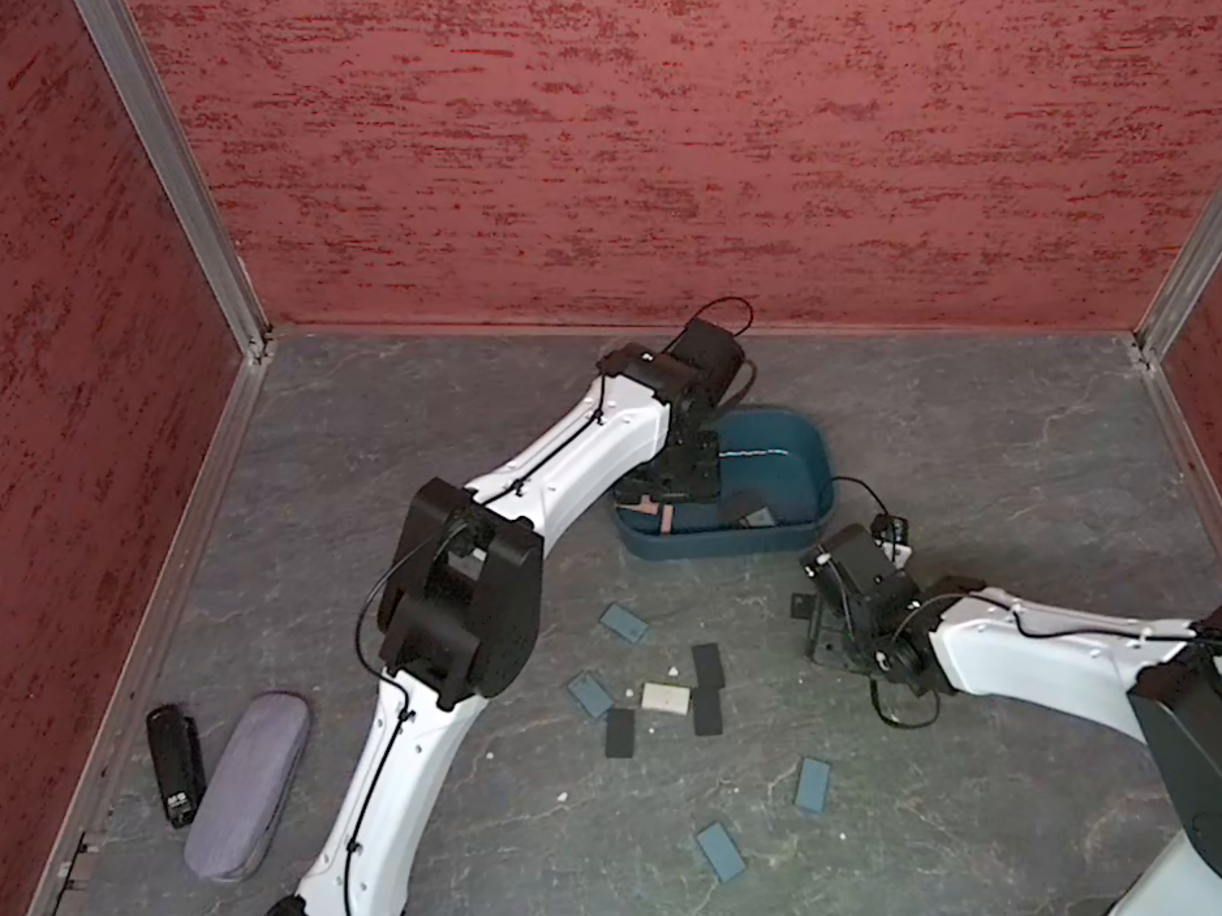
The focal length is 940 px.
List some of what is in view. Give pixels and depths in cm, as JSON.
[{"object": "black eraser mid right", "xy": [751, 507], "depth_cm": 101.8}, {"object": "blue eraser", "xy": [813, 782], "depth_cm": 86.7}, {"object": "grey eraser tilted", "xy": [856, 739], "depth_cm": 89.6}, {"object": "blue eraser tilted top", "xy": [627, 624], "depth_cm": 96.2}, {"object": "blue eraser", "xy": [588, 689], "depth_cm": 91.7}]
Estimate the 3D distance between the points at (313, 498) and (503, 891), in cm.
48.9
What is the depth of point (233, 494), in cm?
108.1
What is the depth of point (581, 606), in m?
0.988
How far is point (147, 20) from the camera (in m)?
0.942
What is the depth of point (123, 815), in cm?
85.0
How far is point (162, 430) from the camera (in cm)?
106.3
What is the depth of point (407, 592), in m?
0.621
